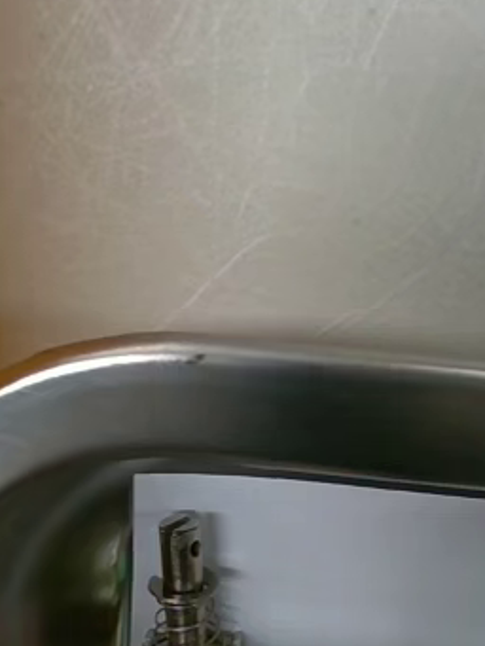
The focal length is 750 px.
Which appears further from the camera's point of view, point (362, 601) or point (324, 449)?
point (362, 601)

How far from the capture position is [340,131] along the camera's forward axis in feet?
0.31

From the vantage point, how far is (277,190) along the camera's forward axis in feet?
0.31

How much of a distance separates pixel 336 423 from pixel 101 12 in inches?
2.23

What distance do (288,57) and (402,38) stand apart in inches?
0.53

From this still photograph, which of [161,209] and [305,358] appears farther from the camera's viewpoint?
[161,209]

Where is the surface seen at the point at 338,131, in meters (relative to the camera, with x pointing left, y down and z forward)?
(-0.012, -0.023, 0.094)

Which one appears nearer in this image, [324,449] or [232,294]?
[324,449]

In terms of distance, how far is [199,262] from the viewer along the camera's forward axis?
9.8cm

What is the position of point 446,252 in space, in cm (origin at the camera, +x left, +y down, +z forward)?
(-2.6, -0.9, 9.7)

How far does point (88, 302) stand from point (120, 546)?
35 mm

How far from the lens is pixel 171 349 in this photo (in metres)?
0.07

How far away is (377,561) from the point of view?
104 millimetres

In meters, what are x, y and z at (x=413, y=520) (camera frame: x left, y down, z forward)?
(-0.024, 0.028, 0.103)

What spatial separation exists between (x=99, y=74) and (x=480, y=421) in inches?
2.36

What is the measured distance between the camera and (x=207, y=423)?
0.07m

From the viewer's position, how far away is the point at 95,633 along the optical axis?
4.17 inches

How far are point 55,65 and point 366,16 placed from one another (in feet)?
0.12

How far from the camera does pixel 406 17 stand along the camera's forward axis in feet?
0.30

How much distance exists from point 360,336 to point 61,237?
0.04 m

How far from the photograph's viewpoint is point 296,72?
0.09m
